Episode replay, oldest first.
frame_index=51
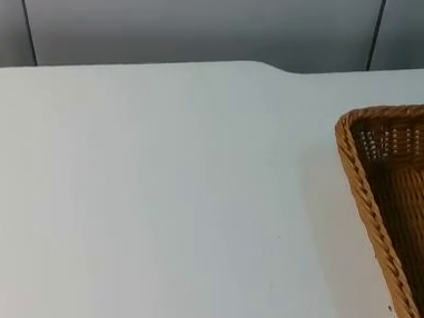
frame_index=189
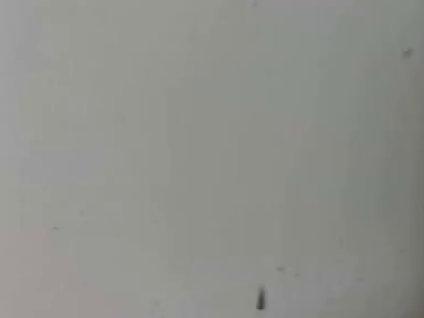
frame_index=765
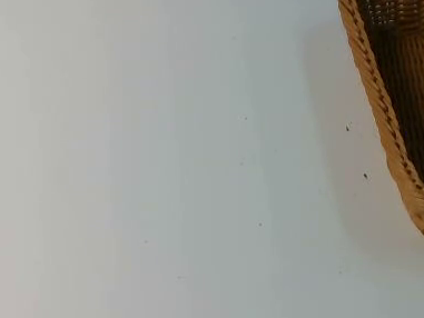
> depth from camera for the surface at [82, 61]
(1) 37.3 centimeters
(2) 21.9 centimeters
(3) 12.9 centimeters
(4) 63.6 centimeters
4
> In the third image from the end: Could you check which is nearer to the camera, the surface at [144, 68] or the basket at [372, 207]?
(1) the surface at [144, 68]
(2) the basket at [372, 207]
2
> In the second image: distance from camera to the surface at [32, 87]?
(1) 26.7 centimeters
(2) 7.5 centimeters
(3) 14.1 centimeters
3
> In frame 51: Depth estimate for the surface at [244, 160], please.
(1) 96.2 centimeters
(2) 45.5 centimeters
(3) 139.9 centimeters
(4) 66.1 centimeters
4
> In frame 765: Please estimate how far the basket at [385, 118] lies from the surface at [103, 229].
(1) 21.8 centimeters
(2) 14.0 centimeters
1
